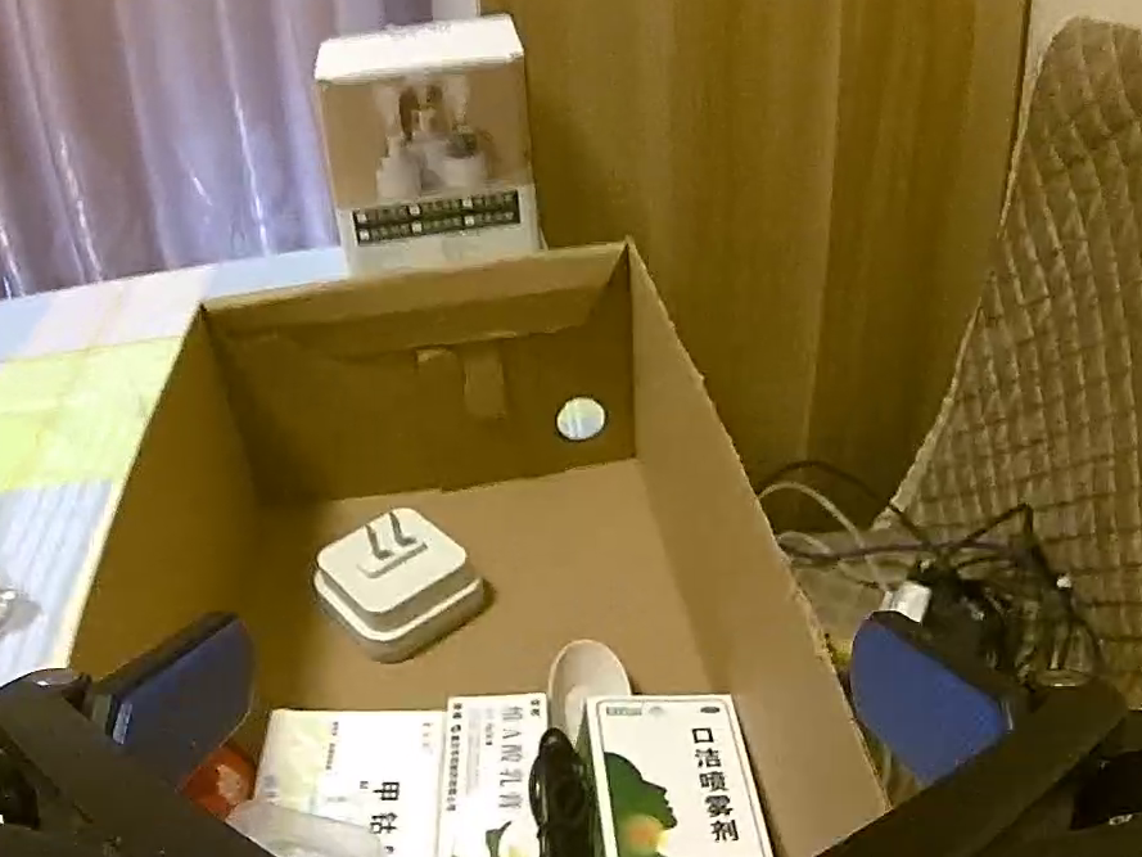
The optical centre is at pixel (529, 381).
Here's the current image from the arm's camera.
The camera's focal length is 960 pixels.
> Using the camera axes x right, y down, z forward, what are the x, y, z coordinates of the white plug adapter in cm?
-6.3, 9.0, 41.4
